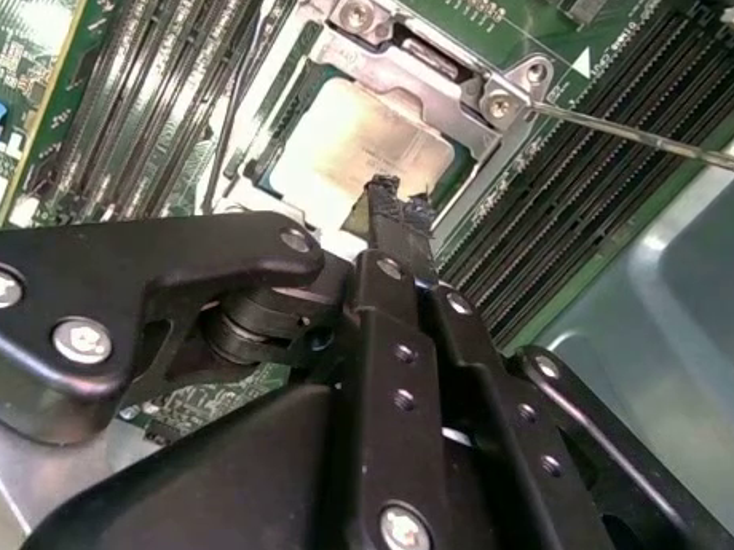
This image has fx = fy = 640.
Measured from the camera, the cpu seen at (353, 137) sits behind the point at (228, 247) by 0.076 metres.
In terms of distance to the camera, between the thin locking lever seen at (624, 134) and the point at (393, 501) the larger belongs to the thin locking lever seen at (624, 134).
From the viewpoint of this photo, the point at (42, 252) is 0.078 metres away.
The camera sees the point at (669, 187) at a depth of 0.198 metres.
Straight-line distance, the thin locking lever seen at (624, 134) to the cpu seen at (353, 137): 0.078 metres.
